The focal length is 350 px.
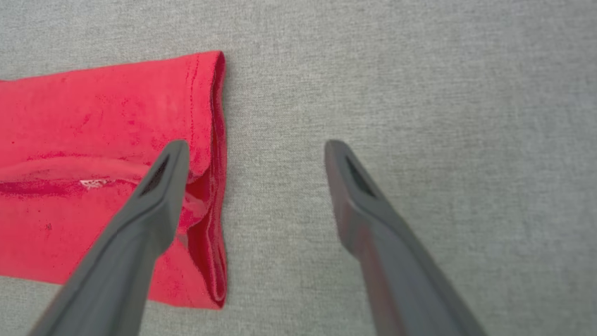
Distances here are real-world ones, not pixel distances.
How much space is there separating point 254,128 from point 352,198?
0.376ft

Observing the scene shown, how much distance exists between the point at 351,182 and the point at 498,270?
11.9 cm

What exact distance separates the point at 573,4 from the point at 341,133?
0.134 metres

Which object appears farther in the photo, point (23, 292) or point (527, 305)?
point (23, 292)

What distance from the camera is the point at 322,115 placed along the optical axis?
0.186m

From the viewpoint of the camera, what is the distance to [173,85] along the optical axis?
0.605ft

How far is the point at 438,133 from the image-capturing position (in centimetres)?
17.9

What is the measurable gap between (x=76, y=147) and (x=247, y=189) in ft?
0.355

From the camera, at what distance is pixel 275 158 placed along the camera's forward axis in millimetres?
187

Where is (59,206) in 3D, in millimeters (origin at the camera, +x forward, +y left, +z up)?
(199, 148, -25)

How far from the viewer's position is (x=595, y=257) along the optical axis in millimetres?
166

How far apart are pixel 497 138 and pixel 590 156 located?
0.039 m

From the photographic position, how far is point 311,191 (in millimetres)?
183

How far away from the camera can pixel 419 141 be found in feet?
0.589

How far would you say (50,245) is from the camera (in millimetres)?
198

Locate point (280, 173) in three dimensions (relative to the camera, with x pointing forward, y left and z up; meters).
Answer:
(0.186, 0.010, -0.003)

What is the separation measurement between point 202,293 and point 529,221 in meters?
0.158

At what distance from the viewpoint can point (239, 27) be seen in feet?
0.649

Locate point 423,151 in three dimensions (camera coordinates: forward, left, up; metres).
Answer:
(0.179, -0.061, 0.009)
